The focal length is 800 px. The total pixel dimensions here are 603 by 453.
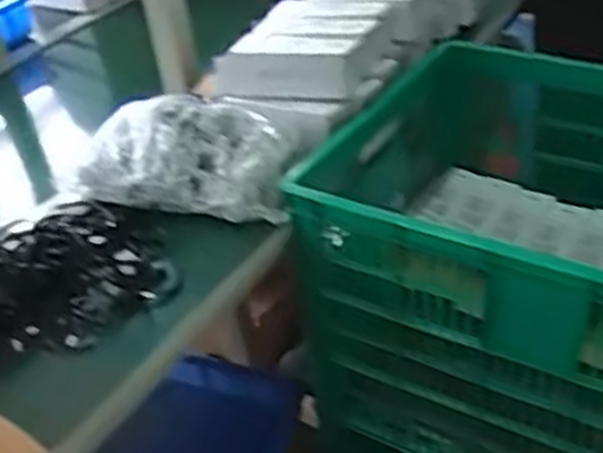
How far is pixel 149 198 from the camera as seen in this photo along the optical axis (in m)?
1.049

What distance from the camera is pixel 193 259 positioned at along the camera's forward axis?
0.986 meters

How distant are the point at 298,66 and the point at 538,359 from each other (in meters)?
0.522

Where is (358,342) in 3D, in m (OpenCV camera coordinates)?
(0.077, 0.156, 1.058)

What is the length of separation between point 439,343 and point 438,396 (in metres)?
0.110

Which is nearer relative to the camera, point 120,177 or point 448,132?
point 120,177

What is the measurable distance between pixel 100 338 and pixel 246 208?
24.8cm

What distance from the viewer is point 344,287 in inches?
40.40

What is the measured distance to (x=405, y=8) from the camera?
128.3cm

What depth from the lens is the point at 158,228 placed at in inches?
40.64

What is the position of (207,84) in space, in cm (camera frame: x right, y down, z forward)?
(-13.6, -20.3, 123.1)

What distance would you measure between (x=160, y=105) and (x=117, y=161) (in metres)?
0.122

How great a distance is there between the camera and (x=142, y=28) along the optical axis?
165.0 cm

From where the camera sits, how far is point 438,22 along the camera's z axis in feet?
4.500

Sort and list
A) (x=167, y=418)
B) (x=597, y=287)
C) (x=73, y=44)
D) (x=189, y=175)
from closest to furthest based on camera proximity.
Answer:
(x=597, y=287)
(x=189, y=175)
(x=167, y=418)
(x=73, y=44)

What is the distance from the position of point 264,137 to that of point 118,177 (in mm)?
195

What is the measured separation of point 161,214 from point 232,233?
4.09 inches

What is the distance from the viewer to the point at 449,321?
94.0 cm

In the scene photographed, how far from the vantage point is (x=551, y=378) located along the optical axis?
3.009 feet

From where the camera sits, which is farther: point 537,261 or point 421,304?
point 421,304

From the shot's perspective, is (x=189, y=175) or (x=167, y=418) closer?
(x=189, y=175)

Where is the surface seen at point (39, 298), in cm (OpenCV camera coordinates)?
(-29.7, 8.3, 91.9)

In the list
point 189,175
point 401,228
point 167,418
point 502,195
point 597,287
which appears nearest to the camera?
point 597,287
